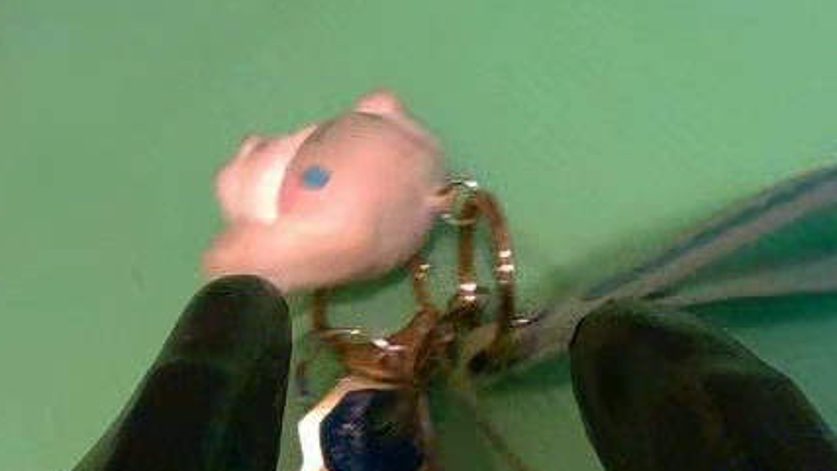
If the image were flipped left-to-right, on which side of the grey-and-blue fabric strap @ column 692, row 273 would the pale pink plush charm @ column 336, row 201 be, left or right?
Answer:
Right.
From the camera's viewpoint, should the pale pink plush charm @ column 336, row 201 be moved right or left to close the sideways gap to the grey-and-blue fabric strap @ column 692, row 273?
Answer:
Right.
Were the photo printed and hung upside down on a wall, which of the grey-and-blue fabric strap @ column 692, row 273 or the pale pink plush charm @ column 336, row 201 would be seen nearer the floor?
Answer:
The pale pink plush charm.
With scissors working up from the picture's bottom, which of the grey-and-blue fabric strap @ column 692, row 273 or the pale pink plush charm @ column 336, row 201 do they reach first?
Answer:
The grey-and-blue fabric strap.
